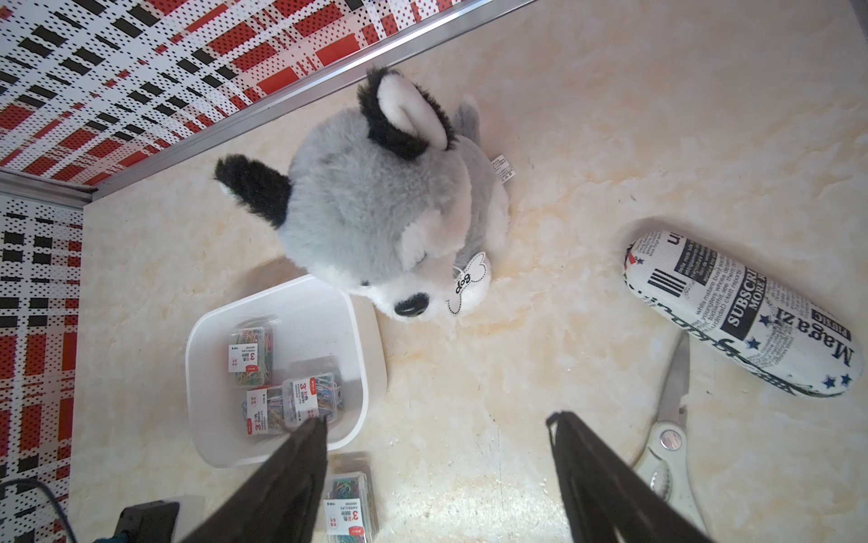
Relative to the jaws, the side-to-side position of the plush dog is 26 millimetres left.
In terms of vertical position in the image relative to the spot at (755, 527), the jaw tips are further up.
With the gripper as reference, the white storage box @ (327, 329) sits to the left.
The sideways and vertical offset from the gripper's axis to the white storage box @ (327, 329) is 143 millimetres left and 151 millimetres down.
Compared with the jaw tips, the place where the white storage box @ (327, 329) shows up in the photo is higher.
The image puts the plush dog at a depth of 140 millimetres.
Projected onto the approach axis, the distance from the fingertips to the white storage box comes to 249 millimetres.
